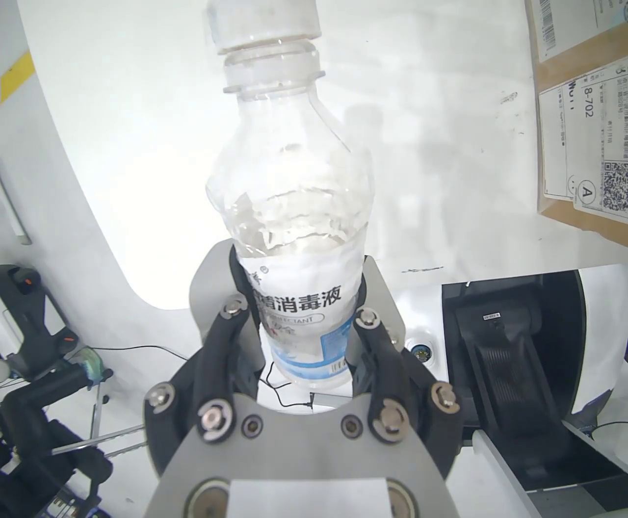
The front-to-back separation from pixel column 431, row 43 back to pixel column 71, row 378 is 1131 millimeters.
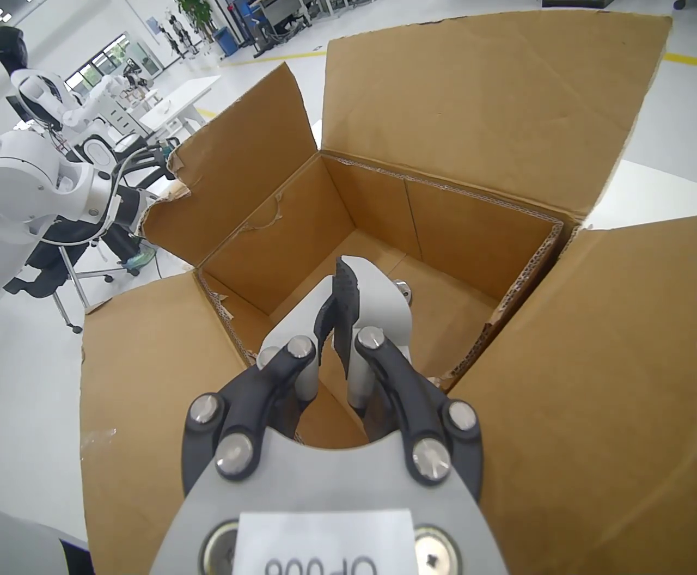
The front-to-back separation from pixel column 312, row 62 back to pixel column 194, row 56 is 1661 millimeters.
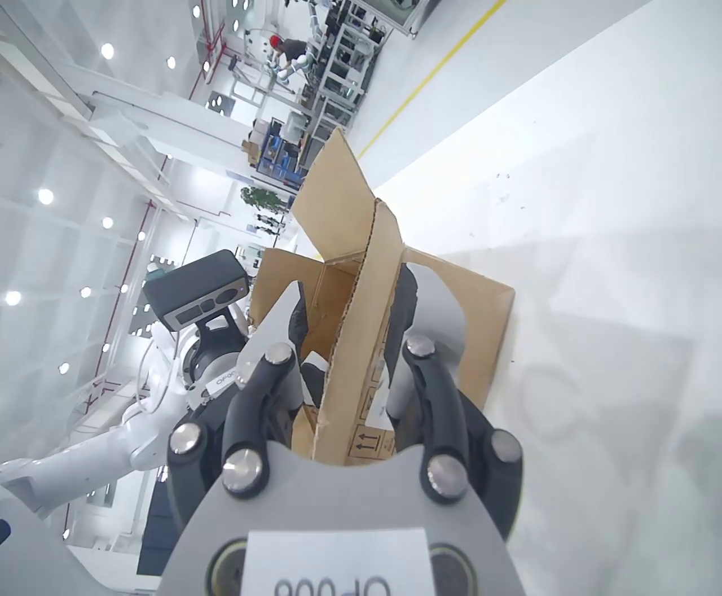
The front-to-back separation from pixel column 542, row 12 back to pixel column 167, row 225 is 5202 millimeters.
